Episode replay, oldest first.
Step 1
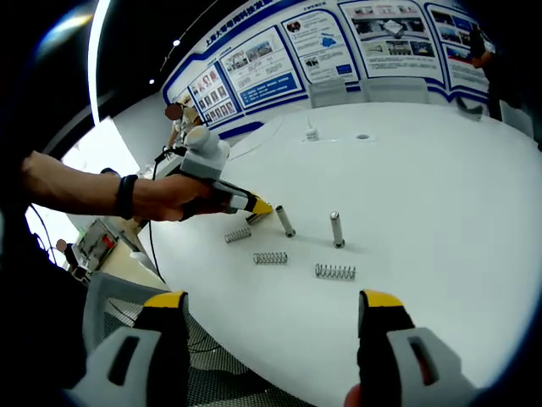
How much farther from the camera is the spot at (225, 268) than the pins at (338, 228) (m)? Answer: 0.070 meters
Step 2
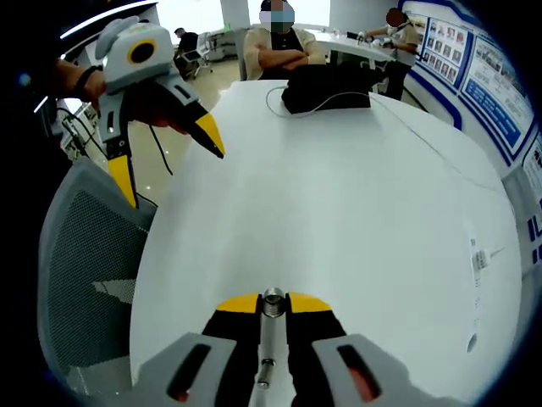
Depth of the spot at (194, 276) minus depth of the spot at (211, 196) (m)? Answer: -0.054 meters
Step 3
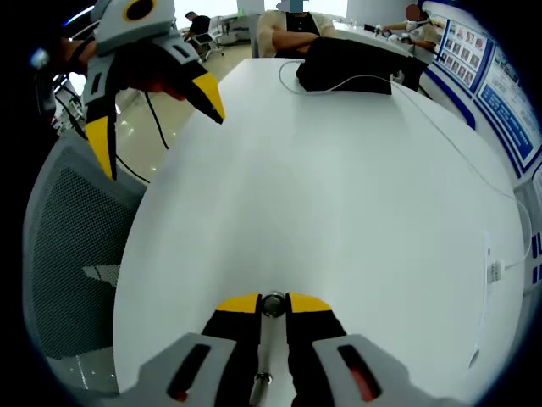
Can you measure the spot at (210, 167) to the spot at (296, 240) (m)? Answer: 0.136 meters
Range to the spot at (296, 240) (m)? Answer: 0.167 meters
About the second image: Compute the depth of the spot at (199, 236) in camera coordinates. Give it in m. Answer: 0.217 meters
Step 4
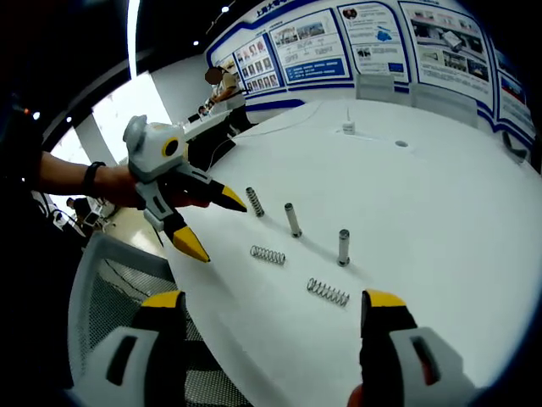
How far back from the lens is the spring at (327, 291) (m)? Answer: 0.186 meters
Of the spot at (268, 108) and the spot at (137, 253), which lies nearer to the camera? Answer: the spot at (137, 253)
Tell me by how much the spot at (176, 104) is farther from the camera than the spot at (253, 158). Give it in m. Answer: 2.778 meters
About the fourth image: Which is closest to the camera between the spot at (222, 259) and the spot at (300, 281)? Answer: the spot at (300, 281)
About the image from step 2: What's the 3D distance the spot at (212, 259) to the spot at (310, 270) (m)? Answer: 0.118 meters
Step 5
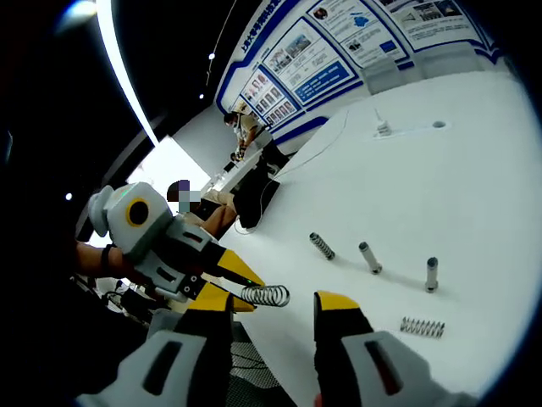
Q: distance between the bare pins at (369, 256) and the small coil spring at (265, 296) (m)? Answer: 0.129 meters
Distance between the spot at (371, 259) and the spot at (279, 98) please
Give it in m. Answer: 3.230 meters
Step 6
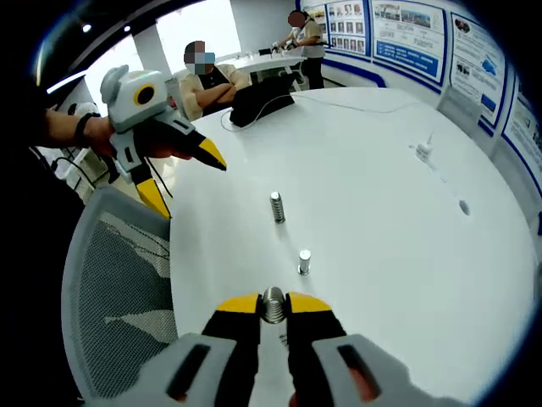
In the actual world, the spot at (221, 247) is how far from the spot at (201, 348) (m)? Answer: 0.221 meters
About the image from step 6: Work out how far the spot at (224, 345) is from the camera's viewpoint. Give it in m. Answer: 0.050 meters
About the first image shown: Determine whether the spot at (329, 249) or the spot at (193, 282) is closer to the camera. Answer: the spot at (329, 249)
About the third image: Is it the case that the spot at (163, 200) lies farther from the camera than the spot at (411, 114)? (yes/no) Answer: no
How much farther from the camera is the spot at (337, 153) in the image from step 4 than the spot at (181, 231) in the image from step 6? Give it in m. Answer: 0.128 meters
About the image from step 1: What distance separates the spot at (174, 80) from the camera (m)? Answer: 2.749 meters
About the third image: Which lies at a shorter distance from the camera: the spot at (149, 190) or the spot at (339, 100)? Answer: the spot at (149, 190)
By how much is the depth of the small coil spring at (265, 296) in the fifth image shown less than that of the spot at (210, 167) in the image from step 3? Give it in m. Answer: 0.085 meters
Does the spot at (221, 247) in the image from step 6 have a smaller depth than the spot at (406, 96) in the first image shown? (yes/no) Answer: yes
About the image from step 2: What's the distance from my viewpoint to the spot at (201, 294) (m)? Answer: 0.182 meters
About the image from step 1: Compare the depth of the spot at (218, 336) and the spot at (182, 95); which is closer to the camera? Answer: the spot at (218, 336)
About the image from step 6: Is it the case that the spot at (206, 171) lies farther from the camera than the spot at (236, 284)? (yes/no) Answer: yes
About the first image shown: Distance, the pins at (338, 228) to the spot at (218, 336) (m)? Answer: 0.218 meters
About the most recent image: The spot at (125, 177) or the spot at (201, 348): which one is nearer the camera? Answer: the spot at (201, 348)
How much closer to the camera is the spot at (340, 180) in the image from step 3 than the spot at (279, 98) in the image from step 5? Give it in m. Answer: 2.511 meters
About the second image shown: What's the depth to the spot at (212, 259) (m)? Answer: 0.203 meters
